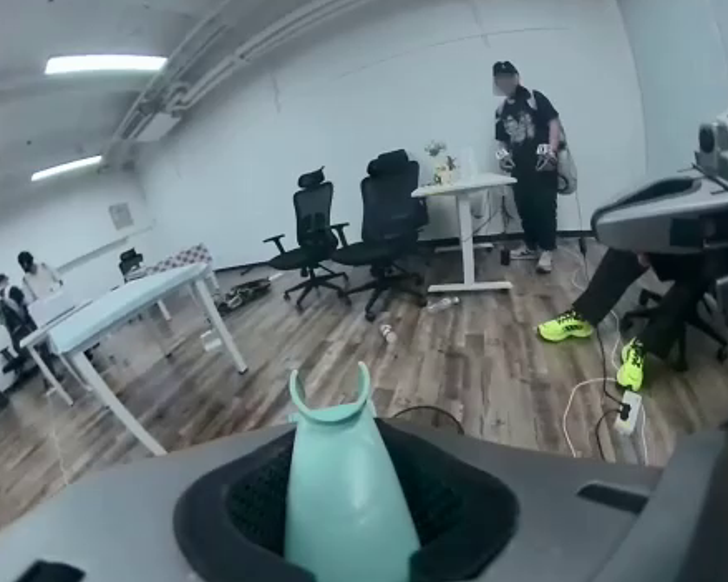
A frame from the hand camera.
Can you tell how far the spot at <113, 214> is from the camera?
Roughly 3678 mm from the viewpoint.
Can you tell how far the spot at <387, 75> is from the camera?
Roughly 2224 mm from the viewpoint.
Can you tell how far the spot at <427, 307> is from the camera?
Roughly 1737 mm from the viewpoint.
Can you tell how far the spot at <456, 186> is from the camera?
Roughly 1393 mm from the viewpoint.
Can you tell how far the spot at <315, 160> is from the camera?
Roughly 2938 mm from the viewpoint.
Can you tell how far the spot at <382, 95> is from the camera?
Roughly 2344 mm from the viewpoint.
